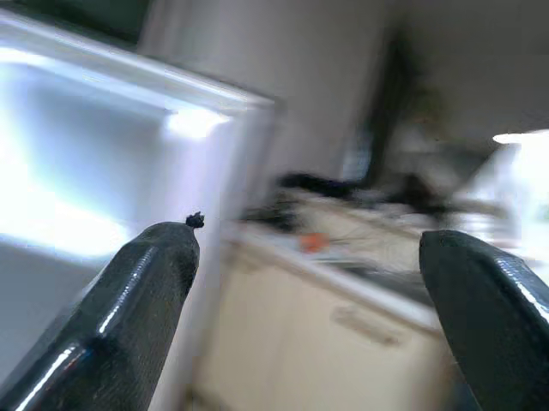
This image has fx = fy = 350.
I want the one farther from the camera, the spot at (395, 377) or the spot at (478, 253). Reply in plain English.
Of the spot at (395, 377) and the spot at (478, 253), the camera is farther from the spot at (395, 377).
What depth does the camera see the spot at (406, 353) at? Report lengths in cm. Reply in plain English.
The image puts the spot at (406, 353) at a depth of 87.0 cm.
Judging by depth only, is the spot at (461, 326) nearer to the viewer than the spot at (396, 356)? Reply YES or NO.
YES
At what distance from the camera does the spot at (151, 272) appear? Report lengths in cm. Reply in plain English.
Looking through the camera, the spot at (151, 272) is about 6.9 cm away.
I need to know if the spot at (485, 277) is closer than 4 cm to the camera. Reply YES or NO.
NO
